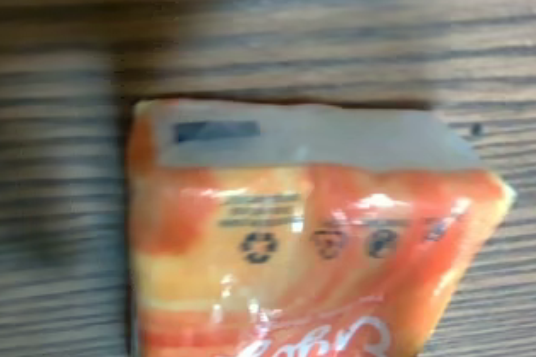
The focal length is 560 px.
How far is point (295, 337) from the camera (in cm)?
8.8
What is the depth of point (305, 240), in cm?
7.8
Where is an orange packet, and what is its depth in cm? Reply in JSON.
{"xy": [319, 211], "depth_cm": 7.7}
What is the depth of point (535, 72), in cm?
9.6
